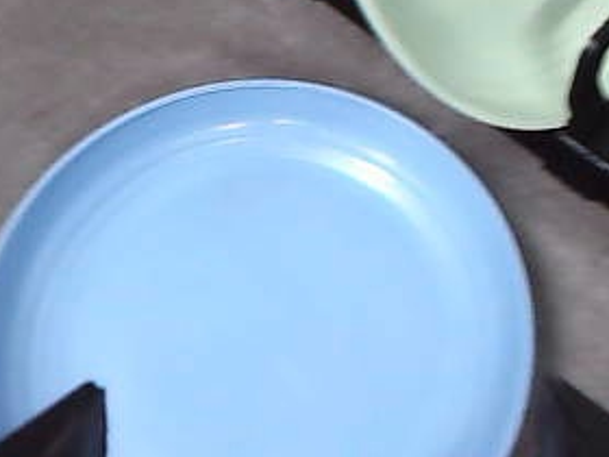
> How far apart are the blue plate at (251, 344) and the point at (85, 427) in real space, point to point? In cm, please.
25.3 cm
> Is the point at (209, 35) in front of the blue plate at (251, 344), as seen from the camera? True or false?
False
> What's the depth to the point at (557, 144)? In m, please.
0.380 m
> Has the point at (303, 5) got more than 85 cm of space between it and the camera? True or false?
False
